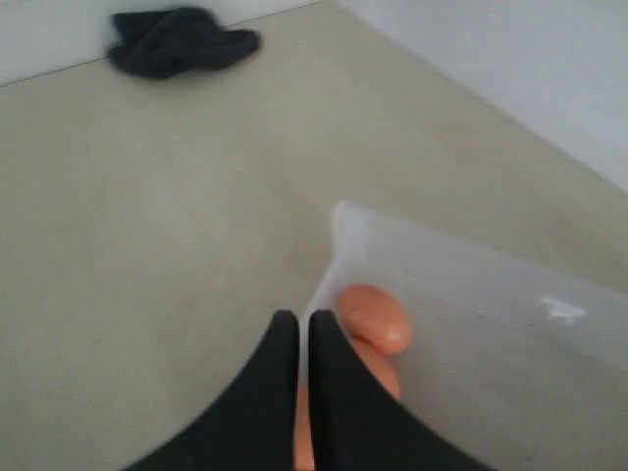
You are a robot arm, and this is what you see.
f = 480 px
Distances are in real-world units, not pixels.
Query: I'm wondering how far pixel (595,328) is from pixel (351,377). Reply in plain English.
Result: The distance is about 0.329 m.
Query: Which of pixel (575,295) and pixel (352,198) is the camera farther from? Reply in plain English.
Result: I'd go with pixel (352,198).
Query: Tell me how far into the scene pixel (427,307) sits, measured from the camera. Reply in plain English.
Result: 0.392 m.
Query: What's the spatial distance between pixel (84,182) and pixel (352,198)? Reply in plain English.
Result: They're about 0.280 m apart.
